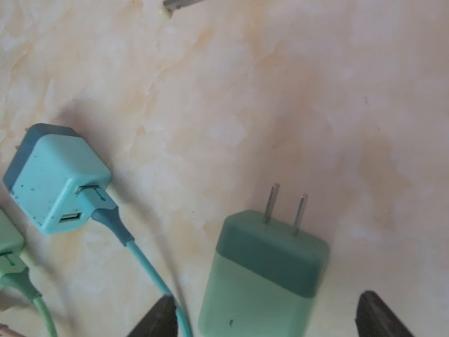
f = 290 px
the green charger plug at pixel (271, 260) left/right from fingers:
0.3 cm right
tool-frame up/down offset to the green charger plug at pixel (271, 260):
0.6 cm up
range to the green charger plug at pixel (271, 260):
10.4 cm
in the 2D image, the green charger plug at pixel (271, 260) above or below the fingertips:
above
